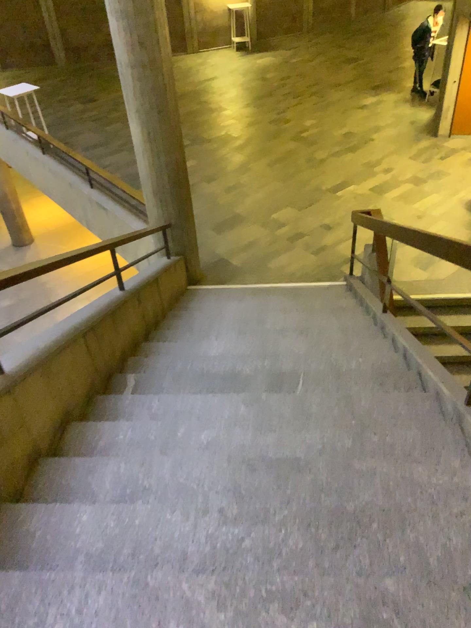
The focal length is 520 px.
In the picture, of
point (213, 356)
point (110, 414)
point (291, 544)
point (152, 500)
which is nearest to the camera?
point (291, 544)

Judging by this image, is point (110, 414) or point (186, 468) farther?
point (110, 414)

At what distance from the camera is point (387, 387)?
303 centimetres

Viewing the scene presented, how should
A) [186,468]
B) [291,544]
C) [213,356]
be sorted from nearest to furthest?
[291,544], [186,468], [213,356]

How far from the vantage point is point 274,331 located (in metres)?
4.33

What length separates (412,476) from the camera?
2.17 metres

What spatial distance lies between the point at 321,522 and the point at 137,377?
185cm

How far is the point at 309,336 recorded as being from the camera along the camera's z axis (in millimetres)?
4164

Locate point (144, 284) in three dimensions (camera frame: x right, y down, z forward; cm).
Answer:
(-76, -19, 442)

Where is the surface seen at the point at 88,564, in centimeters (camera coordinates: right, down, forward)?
(-47, 83, 169)

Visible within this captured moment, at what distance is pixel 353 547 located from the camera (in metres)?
1.74

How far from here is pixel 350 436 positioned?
8.16 ft

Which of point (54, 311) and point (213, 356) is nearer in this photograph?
point (54, 311)

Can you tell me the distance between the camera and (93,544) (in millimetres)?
1795

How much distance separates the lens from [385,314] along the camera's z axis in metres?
4.30

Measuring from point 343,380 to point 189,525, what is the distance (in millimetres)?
1590

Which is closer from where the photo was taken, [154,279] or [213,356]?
[213,356]

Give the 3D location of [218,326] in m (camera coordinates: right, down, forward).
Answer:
(-0.14, 0.17, 4.54)

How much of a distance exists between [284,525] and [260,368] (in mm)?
1686

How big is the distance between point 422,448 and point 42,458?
5.70ft

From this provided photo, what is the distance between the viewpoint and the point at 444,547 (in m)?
1.75

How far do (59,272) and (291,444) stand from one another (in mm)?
1618

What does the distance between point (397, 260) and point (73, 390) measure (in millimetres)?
2889
